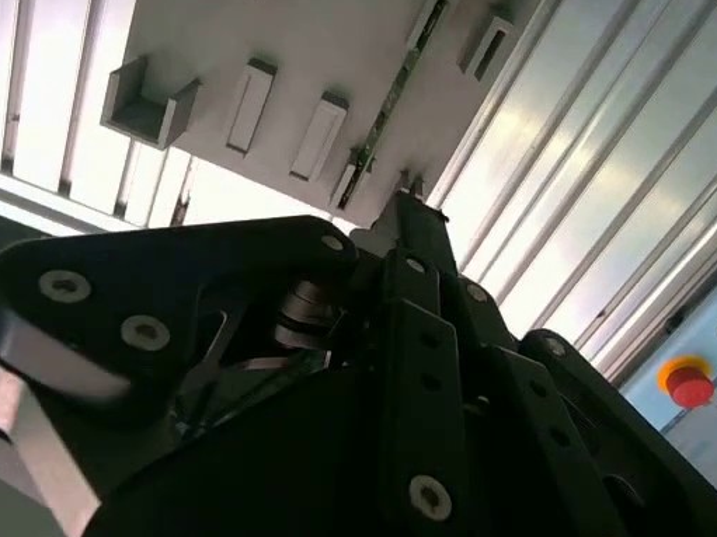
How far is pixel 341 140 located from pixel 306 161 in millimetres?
26

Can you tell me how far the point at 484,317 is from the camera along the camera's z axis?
0.121 meters

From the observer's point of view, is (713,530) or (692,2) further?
(692,2)

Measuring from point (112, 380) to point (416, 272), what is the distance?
0.224ft

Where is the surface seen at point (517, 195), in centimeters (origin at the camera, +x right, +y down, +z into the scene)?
(10.7, -4.9, 37.1)

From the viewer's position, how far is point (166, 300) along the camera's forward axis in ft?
0.269

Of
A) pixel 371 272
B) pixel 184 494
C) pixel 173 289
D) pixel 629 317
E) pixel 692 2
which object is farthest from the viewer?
pixel 629 317

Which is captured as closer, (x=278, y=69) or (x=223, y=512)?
(x=223, y=512)

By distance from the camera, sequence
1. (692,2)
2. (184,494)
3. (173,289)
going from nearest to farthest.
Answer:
1. (184,494)
2. (173,289)
3. (692,2)

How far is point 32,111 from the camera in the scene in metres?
0.362

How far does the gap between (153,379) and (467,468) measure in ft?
0.136

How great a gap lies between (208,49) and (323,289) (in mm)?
265

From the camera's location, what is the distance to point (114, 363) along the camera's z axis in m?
0.069

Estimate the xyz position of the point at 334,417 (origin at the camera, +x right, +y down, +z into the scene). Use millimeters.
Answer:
(-3, 21, 81)

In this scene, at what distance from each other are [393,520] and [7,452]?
5.9 centimetres

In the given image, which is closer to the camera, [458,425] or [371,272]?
[458,425]

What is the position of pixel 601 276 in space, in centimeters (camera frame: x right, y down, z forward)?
(17.7, 0.6, 40.0)

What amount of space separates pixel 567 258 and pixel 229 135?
247 millimetres

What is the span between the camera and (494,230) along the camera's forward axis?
386mm

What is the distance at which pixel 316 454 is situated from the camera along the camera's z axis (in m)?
0.073

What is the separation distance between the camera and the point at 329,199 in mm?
373

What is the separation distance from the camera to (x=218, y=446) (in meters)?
0.069

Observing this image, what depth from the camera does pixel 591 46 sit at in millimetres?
317
